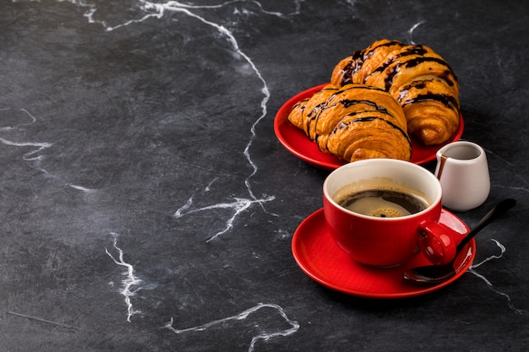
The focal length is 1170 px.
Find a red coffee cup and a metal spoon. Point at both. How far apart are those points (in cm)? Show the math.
Red coffee cup: pixel (387, 230), depth ~ 84.0 cm
Metal spoon: pixel (449, 268), depth ~ 86.2 cm
Gap in the image plane ~ 5.6 cm
Depth gap = 86.2 - 84.0 = 2.2 cm
Distance = sqrt(gap in the image plane**2 + depth gap**2) = sqrt(5.6**2 + 2.2**2) = 6.0 cm
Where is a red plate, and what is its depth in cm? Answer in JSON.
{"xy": [326, 159], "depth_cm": 102.2}
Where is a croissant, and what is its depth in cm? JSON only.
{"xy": [408, 84], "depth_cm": 103.8}
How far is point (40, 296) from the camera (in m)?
0.887
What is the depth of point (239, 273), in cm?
89.9
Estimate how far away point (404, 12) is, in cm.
130.1
